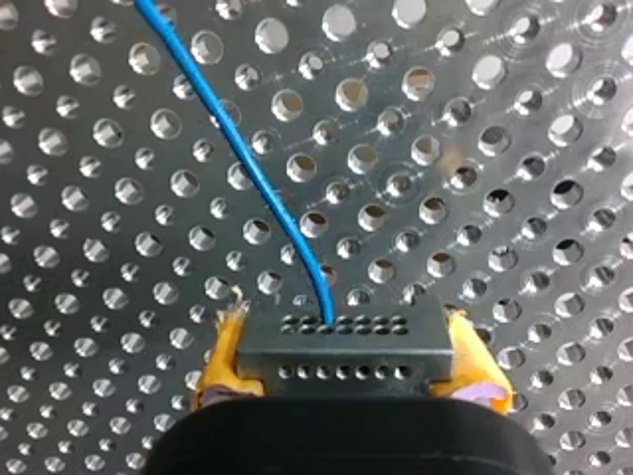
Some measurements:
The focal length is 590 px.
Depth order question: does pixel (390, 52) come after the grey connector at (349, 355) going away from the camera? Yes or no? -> Yes.
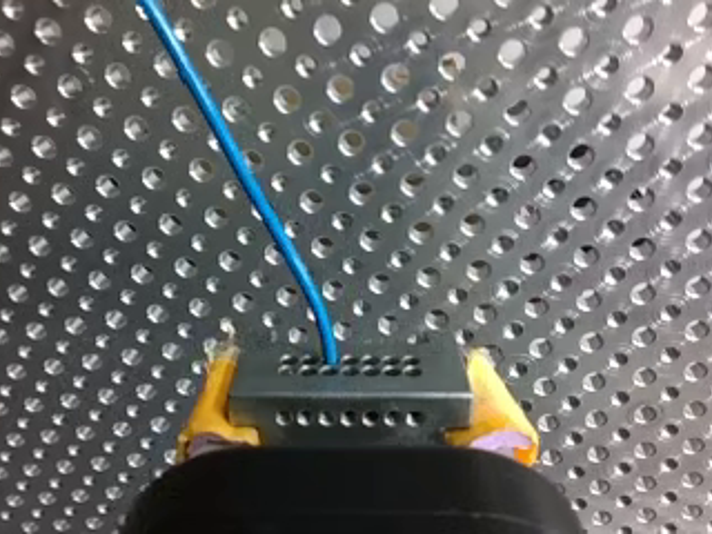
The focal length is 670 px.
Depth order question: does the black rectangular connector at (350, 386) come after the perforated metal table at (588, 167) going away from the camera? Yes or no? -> No.
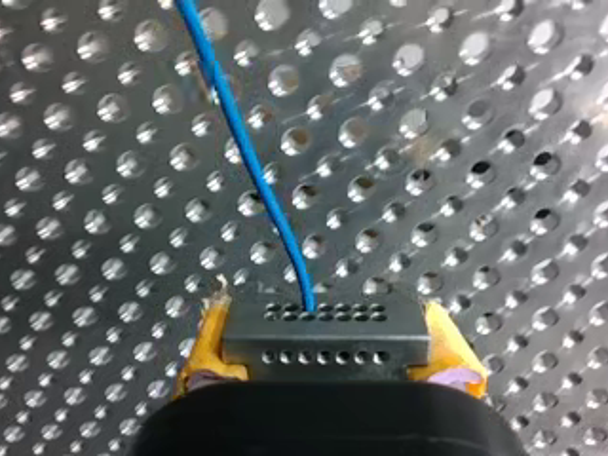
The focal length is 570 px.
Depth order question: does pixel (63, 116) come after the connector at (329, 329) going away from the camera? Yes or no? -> Yes.
